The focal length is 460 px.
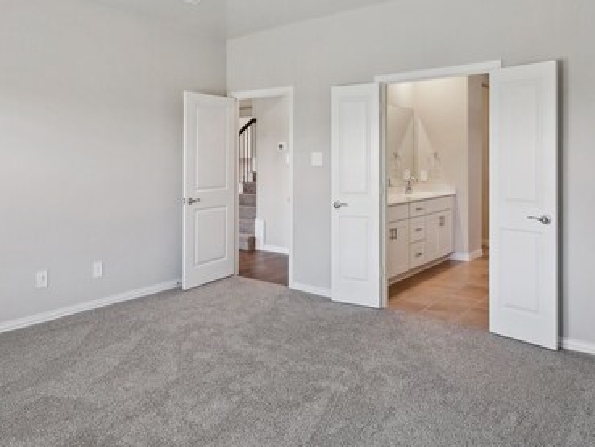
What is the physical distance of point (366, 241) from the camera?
4.37 metres

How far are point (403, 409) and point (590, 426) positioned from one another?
893 millimetres

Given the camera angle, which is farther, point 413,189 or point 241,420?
point 413,189

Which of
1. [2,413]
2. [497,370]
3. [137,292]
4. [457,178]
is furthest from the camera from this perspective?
[457,178]

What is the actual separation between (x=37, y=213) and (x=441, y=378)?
324cm

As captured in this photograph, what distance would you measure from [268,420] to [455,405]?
1.03 meters

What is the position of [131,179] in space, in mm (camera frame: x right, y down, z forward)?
(-1625, -429, 4347)

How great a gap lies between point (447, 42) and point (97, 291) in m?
3.75

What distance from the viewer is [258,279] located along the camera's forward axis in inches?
208

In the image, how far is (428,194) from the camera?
19.2ft

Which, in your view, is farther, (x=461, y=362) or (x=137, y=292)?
(x=137, y=292)

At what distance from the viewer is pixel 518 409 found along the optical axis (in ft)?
8.96

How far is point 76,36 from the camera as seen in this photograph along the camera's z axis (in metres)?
3.74

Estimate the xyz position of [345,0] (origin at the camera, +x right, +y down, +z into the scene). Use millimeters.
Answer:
(434, -2050, 4134)

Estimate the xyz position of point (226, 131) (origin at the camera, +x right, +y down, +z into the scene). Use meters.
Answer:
(-0.81, -1.05, 5.09)

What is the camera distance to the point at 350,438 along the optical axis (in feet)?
7.86

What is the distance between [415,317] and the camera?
13.7 ft

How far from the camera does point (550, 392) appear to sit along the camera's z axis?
9.60ft

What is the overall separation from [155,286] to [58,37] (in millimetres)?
2506

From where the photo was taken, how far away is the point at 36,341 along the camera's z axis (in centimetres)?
339

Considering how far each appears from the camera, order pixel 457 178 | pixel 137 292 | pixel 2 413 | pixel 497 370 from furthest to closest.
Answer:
pixel 457 178 → pixel 137 292 → pixel 497 370 → pixel 2 413

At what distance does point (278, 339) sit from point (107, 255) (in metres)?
1.82

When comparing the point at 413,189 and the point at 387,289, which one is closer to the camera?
the point at 387,289
